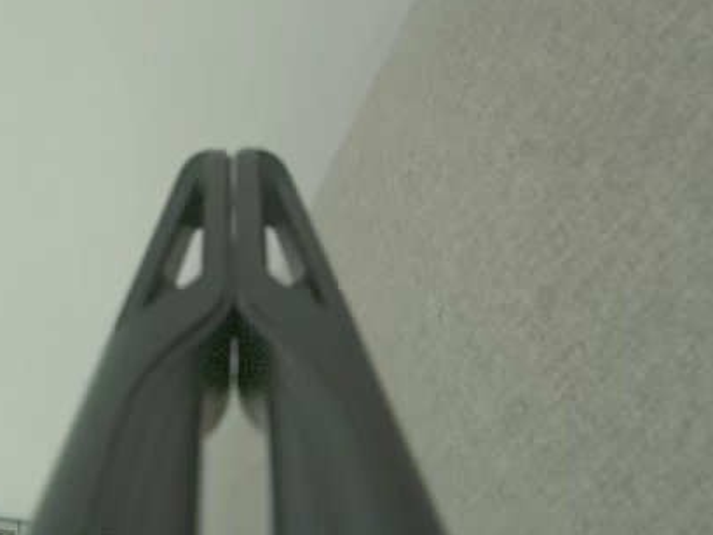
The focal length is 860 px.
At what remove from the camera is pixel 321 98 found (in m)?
0.681

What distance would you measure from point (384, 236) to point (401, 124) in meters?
0.051

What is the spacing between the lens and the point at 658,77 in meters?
0.229

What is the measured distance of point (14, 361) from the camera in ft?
2.762

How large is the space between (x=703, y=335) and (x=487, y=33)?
16.0cm

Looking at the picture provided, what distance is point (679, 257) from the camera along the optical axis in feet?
0.696

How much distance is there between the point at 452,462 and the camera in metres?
0.287

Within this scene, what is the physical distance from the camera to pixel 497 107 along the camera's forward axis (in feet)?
0.997

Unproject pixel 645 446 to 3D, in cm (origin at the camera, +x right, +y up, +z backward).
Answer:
(6.4, -4.0, -21.3)

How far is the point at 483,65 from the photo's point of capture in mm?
317

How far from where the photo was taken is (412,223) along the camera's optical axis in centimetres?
34.8

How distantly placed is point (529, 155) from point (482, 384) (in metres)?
0.073

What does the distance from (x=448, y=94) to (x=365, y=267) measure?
88 mm

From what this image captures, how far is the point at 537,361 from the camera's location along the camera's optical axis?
0.835 feet

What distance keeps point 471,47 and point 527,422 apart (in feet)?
0.489

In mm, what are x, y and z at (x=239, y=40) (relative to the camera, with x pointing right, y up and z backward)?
(-89, 174, -635)

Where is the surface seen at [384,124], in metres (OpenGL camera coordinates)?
(0.013, 0.068, -0.405)
